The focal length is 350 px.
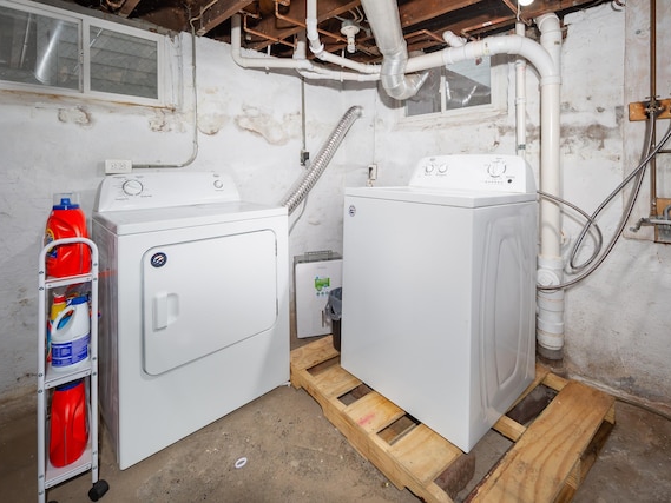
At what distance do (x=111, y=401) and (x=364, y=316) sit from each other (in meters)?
1.11

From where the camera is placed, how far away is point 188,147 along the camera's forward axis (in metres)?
2.08

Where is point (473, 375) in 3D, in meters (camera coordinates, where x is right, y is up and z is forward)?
(0.50, -0.45, 1.24)

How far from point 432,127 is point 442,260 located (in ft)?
4.60

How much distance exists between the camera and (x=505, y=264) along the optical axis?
1362mm

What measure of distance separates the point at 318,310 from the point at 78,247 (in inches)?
57.7

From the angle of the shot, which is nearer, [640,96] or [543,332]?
[640,96]

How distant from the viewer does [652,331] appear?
1599 mm

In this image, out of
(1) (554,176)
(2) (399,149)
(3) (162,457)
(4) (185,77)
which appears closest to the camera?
(3) (162,457)

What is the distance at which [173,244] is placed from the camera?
1373 mm

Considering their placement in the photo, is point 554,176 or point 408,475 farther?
point 554,176

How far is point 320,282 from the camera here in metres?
2.44

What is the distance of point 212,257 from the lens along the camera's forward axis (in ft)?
4.87

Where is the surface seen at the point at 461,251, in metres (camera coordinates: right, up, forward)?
(0.45, 0.00, 1.22)

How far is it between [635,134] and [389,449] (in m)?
1.77

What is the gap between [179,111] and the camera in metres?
2.04

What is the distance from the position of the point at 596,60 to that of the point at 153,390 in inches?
97.7

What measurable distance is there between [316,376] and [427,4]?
194cm

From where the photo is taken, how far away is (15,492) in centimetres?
131

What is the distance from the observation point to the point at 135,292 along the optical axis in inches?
51.3

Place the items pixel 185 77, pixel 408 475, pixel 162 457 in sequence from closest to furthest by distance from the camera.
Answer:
1. pixel 408 475
2. pixel 162 457
3. pixel 185 77

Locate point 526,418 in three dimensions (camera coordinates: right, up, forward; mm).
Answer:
(883, -772, 1574)

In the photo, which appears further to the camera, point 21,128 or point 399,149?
point 399,149
